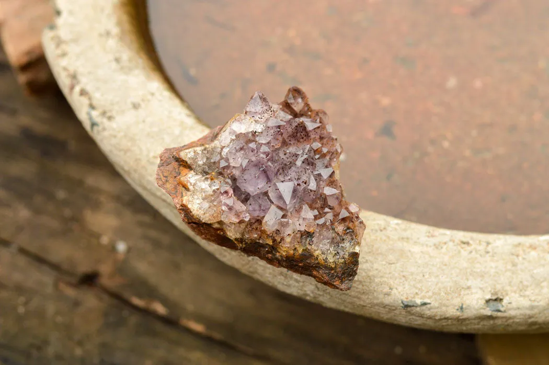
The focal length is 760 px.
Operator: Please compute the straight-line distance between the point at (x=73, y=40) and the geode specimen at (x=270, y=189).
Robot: 8.2 cm
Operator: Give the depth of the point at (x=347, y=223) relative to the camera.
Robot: 18.0 cm
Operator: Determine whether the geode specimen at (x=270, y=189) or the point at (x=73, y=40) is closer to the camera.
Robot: The geode specimen at (x=270, y=189)
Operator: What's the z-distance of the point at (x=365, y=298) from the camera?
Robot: 19.9 cm
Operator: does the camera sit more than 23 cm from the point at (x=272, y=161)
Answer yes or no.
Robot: No
